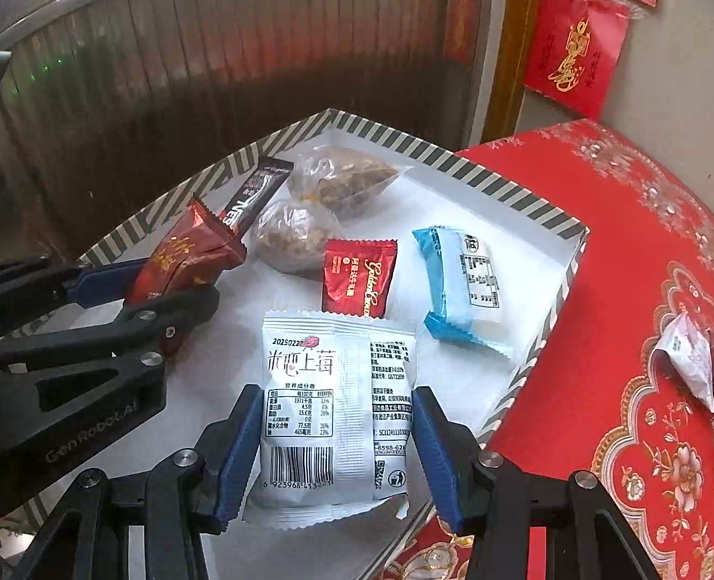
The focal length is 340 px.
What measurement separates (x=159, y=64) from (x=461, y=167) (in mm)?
305

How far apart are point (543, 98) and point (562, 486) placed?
71.3 centimetres

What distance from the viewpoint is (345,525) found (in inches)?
4.40

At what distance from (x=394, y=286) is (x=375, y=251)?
31 mm

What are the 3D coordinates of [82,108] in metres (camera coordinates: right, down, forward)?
(-0.264, -0.188, 0.215)

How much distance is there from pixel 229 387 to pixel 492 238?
18.2 cm

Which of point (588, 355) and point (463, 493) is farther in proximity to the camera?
point (588, 355)

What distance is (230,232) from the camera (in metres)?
0.153

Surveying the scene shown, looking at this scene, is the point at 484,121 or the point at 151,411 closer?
the point at 151,411

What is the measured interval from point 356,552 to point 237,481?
0.230 feet

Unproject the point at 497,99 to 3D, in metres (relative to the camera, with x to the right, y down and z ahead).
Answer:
(0.280, -0.377, 0.552)

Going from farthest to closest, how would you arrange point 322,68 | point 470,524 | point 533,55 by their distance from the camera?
point 533,55
point 322,68
point 470,524

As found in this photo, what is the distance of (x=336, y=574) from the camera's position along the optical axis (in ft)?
0.322

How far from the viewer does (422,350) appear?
16.2 centimetres

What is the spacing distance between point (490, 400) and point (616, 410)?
0.287 ft

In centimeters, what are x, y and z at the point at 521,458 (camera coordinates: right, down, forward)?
(7.8, 7.7, 13.1)

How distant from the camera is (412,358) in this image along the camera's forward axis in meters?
0.126

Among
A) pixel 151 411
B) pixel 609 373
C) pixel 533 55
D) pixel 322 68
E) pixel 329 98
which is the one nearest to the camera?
pixel 151 411

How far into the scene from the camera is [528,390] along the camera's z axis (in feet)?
0.500

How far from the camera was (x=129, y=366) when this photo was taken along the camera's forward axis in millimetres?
77

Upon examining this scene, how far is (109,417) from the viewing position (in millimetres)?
65

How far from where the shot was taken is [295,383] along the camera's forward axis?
112mm

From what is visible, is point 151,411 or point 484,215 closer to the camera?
point 151,411
